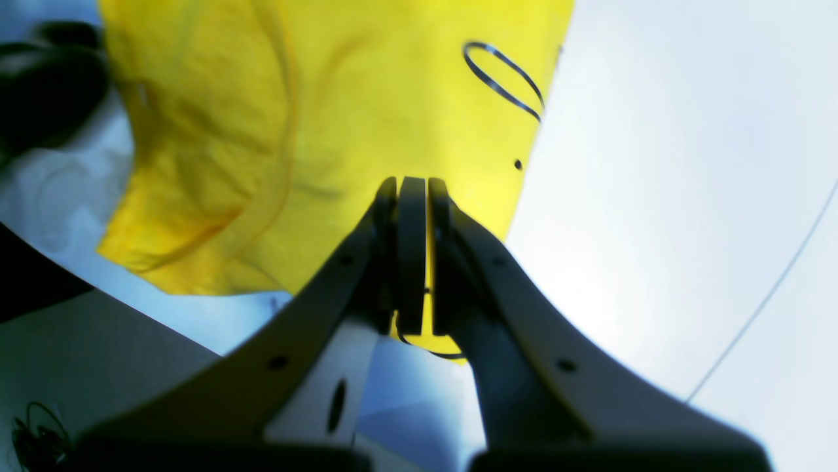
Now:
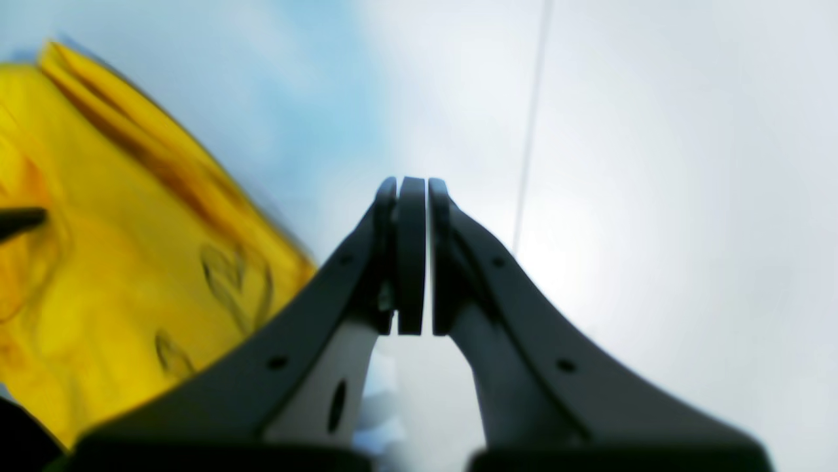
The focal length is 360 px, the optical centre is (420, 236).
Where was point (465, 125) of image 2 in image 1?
[743, 207]
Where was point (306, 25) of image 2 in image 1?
[635, 40]
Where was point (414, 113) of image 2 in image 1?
[698, 174]
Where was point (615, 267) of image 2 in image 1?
[808, 395]
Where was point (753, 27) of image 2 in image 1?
out of view
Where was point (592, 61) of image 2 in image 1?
out of view
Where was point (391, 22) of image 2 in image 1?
[725, 75]
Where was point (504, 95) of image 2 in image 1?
[798, 194]
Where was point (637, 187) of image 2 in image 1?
out of view
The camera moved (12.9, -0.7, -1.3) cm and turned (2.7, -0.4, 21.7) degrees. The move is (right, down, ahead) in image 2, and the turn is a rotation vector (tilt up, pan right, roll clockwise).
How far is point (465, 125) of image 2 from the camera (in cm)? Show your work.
Same point in image 1: (743, 207)
Lens distortion: small
With the camera's turn undone = (743, 207) rotated by (-2.7, 0.4, -21.7) degrees = (714, 106)
Parallax in x = 714 − 465 = 249 px
Pixels from centre = 714 − 420 = 294 px
Depth = (focal length × move right − pixels from centre × move ahead) / parallax = (360 × 12.9 − 294 × (-1.3)) / 249 = (4644 − (-382.2)) / 249 = 5026.2 / 249 = 20.2 cm
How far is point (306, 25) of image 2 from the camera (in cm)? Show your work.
Same point in image 1: (635, 40)
Lens distortion: small
With the camera's turn undone = (635, 40) rotated by (-2.7, 0.4, -21.7) degrees = (550, -3)
Parallax in x = 550 − 306 = 244 px
Pixels from centre = 550 − 420 = 130 px
Depth = (focal length × move right − pixels from centre × move ahead) / parallax = (360 × 12.9 − 130 × (-1.3)) / 244 = (4644 − (-169)) / 244 = 4813 / 244 = 19.7 cm
